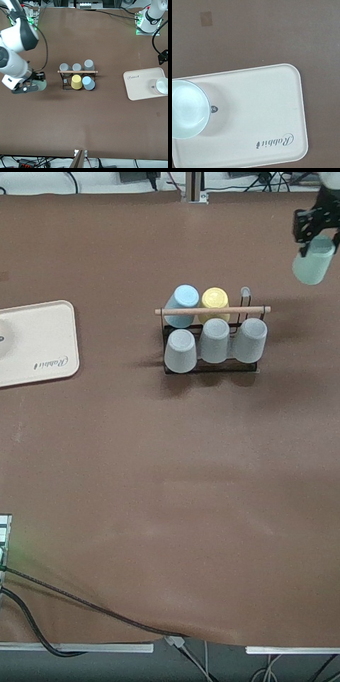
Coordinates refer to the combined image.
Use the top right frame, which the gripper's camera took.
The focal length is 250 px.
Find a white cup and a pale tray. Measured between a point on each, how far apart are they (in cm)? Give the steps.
White cup: at (181, 109), depth: about 53.8 cm
Pale tray: at (253, 116), depth: about 55.9 cm
Gap in the image plane: about 15.6 cm
Depth gap = 55.9 - 53.8 = 2.1 cm
Total distance = sqrt(gap in the image plane^2 + depth gap^2) = sqrt(15.6^2 + 2.1^2) = 15.7 cm
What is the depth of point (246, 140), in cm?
56.6
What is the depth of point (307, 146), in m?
0.568
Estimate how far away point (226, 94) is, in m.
0.552
